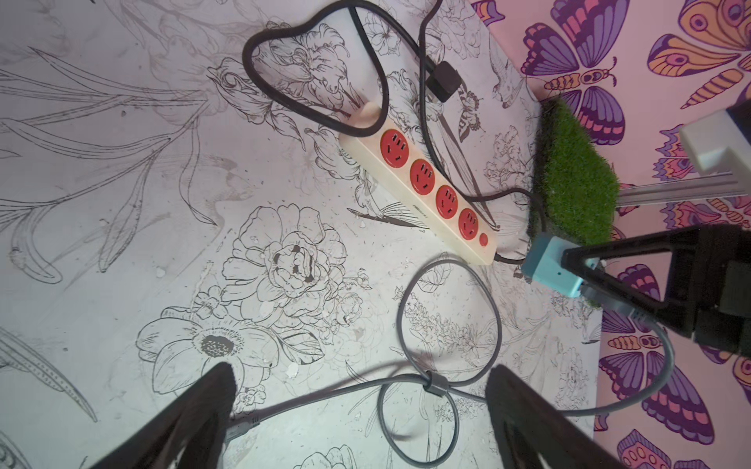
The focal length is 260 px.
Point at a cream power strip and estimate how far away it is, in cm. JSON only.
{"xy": [389, 157], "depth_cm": 26.5}
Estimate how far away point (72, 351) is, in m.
0.161
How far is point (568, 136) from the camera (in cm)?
50.4
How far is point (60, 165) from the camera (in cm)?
16.3
